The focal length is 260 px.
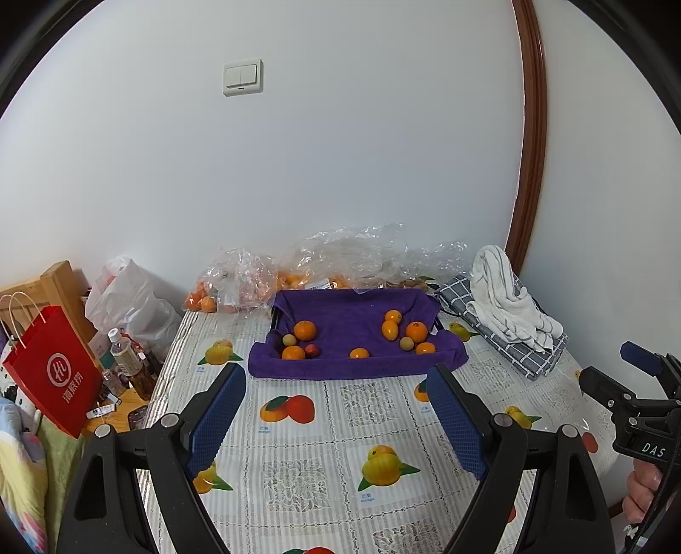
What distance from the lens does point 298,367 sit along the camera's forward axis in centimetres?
40.4

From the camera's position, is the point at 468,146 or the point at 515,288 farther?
the point at 468,146

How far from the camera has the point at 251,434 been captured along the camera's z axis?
32.1 cm

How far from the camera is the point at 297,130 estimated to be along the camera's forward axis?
488 mm

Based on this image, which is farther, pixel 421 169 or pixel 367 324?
pixel 421 169

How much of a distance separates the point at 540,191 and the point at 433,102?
16.59 inches

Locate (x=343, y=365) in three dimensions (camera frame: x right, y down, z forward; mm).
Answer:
(12, 111, 407)

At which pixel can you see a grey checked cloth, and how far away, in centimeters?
(499,341), 45.5 centimeters

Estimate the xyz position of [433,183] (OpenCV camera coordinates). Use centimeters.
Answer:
(24.8, -28.7, 59.4)

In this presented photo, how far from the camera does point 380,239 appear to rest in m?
0.59

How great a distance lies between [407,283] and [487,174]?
0.40m

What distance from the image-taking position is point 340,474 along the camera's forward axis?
0.917 feet

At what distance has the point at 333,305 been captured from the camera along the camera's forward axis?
0.57 meters

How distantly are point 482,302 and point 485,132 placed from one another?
1.526ft

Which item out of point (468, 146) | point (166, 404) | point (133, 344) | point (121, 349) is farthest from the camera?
point (468, 146)

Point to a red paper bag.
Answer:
(51, 375)

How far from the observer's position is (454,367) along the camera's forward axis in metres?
0.43

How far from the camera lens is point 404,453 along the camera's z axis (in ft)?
1.00

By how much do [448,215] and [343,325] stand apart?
0.42 meters

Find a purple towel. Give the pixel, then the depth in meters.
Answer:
(341, 313), 0.555 meters
